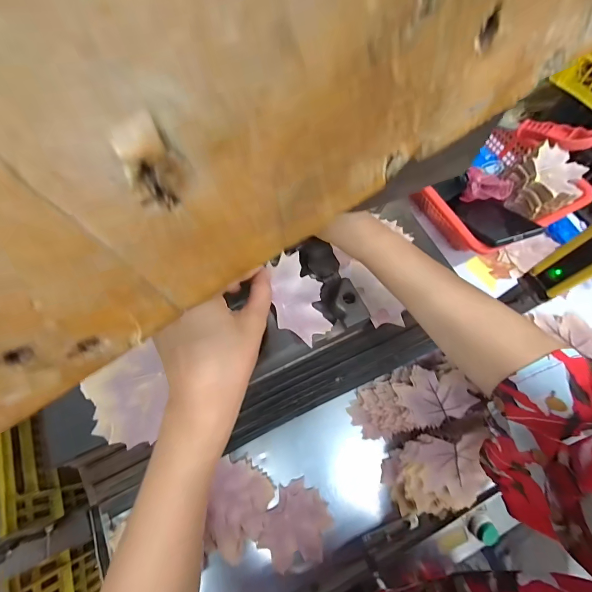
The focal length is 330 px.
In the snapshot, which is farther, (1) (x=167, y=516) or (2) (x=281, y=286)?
(2) (x=281, y=286)

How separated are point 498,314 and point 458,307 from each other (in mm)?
35

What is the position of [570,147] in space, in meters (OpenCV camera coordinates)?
(0.388, -0.209, 0.468)

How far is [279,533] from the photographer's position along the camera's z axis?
383 mm

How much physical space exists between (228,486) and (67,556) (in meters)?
0.238

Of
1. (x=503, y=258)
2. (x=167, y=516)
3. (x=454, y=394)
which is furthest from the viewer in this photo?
(x=503, y=258)

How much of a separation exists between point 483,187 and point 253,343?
1.498 feet

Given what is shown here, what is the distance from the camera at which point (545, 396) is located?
23.9 centimetres

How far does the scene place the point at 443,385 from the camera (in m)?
0.403

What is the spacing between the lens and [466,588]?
254 mm

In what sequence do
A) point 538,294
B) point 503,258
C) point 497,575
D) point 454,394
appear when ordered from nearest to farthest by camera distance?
point 497,575 → point 538,294 → point 454,394 → point 503,258

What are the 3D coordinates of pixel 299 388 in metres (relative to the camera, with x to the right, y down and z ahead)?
(0.004, 0.114, 0.401)

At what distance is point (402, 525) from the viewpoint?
1.268ft

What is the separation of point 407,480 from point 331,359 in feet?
0.542

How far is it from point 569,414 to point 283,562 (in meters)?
0.335

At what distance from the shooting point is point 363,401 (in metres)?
0.439

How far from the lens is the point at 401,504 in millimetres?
395

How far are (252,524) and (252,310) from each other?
293 millimetres

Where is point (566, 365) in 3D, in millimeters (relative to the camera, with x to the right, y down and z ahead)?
(195, 50, 239)

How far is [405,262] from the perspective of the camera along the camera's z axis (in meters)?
0.273

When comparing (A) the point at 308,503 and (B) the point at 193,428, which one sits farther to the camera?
(A) the point at 308,503

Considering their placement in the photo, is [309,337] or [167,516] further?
[309,337]

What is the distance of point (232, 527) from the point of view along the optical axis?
1.250 feet
